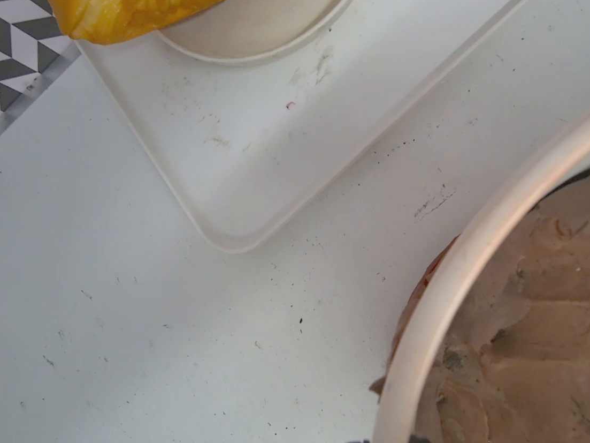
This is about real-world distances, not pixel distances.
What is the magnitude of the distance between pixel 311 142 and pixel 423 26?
3.74 inches

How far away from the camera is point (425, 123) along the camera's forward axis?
0.210 m

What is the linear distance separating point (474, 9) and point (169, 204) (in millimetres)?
230

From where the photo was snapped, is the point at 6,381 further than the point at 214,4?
Yes

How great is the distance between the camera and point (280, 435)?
223 mm

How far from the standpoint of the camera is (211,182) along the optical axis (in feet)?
0.840

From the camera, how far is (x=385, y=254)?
0.211m

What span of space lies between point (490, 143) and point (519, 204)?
0.149 metres

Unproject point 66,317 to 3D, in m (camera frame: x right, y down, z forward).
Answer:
(-0.164, 0.067, 0.292)

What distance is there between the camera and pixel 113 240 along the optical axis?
284 millimetres

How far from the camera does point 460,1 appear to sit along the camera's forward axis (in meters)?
0.210

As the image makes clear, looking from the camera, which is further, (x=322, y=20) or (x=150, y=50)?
(x=150, y=50)

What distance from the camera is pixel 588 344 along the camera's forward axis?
0.310 ft

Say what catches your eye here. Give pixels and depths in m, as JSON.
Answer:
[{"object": "tray", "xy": [263, 154], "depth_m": 0.244}, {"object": "plate", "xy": [319, 14], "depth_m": 0.238}]

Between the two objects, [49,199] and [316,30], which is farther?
[49,199]

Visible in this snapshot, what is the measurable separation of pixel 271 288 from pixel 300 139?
9.2 cm

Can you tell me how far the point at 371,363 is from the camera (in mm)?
207

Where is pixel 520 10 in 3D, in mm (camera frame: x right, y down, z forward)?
(134, -117, 199)
